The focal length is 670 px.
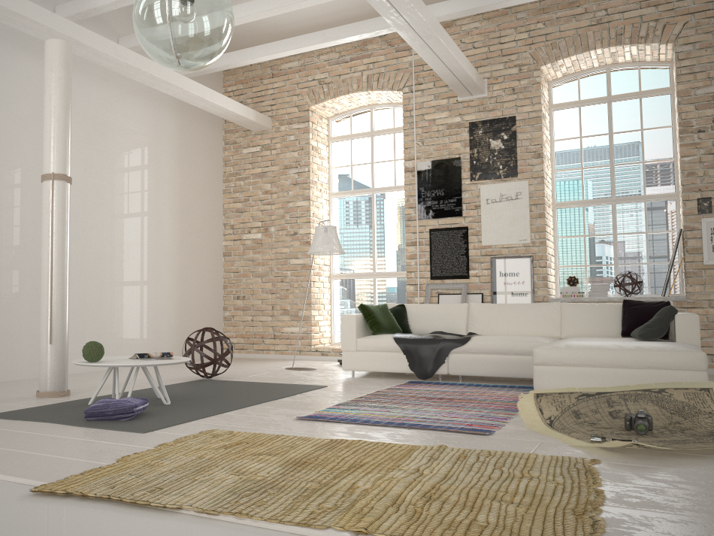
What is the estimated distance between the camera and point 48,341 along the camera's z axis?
17.7ft

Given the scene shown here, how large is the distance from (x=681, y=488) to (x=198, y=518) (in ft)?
6.35

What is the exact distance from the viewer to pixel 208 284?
32.9ft

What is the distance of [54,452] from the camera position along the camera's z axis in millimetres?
3299

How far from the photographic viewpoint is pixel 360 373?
7.70 meters

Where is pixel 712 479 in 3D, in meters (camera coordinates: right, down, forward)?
(1.48, 0.89, 3.04)

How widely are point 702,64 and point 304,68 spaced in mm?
5063

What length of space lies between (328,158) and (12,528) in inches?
343

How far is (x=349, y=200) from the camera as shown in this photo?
10.4 metres

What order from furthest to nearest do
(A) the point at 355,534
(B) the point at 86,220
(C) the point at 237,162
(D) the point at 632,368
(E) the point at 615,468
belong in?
(C) the point at 237,162
(B) the point at 86,220
(D) the point at 632,368
(E) the point at 615,468
(A) the point at 355,534

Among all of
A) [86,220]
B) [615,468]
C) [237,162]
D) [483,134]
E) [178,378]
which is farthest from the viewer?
[237,162]

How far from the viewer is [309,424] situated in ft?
14.0

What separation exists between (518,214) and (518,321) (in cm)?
188

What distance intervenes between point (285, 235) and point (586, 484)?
24.6 ft

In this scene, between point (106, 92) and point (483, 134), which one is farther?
point (483, 134)

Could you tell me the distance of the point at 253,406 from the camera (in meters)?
5.02

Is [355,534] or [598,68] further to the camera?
[598,68]

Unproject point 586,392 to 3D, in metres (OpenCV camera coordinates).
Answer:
(1.43, 0.78, 4.45)

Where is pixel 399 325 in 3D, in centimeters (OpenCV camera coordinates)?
(46, 65, 761)

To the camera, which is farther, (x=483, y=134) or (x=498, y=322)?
(x=483, y=134)

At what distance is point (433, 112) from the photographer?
920cm

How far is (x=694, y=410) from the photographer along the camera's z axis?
4.52 metres

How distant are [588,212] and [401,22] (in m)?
3.92
